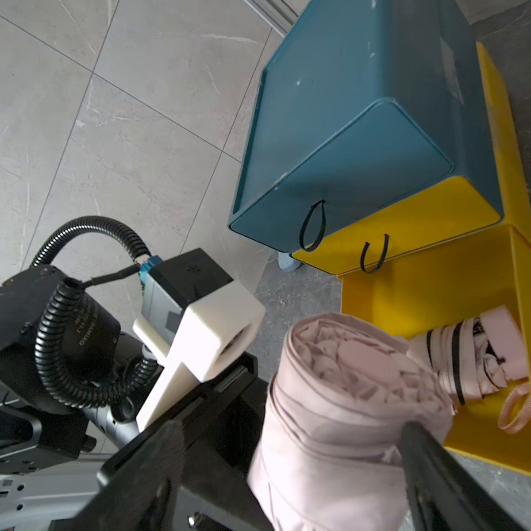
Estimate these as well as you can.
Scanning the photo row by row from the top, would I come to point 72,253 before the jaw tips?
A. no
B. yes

B

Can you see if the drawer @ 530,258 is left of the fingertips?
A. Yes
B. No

B

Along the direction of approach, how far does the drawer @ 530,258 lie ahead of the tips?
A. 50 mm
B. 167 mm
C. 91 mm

B

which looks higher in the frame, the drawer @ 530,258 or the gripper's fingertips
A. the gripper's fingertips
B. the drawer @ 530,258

B

